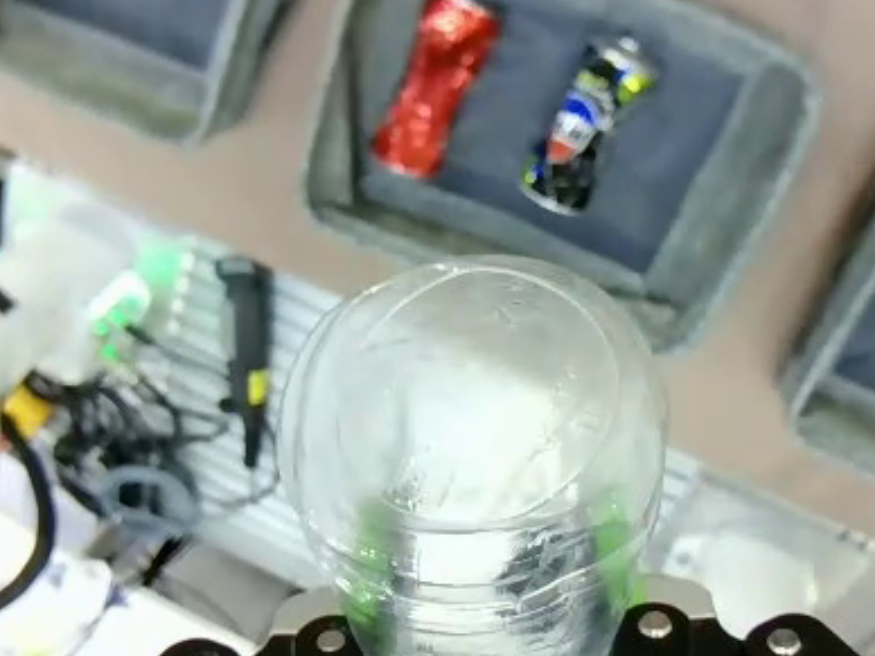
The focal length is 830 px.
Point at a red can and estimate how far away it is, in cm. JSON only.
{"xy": [456, 39], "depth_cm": 49.4}
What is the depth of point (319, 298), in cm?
84.0
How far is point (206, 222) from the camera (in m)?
0.657
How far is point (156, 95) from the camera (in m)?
0.598
